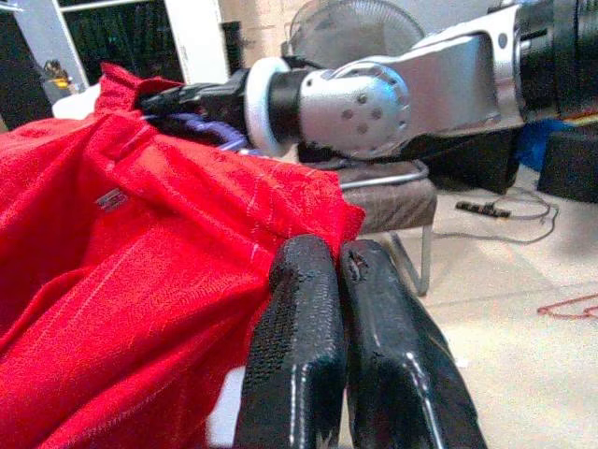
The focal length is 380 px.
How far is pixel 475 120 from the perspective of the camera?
0.707 feet

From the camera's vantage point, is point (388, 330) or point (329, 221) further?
point (329, 221)

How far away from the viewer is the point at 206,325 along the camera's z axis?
105 millimetres

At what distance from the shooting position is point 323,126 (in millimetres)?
237

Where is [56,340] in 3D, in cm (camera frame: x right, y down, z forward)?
(-6.8, 3.1, 10.4)

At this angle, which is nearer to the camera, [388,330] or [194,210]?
[388,330]

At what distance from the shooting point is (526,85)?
195 mm

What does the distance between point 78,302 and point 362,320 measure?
0.093 m

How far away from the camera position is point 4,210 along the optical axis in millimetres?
153

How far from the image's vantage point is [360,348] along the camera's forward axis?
0.061 metres

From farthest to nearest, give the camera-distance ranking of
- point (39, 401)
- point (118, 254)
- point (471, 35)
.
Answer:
point (471, 35), point (118, 254), point (39, 401)

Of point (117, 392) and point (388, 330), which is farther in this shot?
point (117, 392)

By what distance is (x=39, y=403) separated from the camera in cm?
9.5

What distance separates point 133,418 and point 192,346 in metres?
0.022

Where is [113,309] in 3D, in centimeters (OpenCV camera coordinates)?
(-5.4, 2.3, 10.8)

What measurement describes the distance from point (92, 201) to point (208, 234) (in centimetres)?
7.9

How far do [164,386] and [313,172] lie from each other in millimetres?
72

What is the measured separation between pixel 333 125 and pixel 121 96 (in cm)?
16.2

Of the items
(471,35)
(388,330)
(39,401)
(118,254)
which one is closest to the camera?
(388,330)

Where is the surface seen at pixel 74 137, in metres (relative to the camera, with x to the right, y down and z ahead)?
(-0.102, -0.040, 0.168)

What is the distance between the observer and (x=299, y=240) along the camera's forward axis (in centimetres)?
8.8

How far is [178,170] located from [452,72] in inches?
6.07

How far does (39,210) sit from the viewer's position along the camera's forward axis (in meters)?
0.158
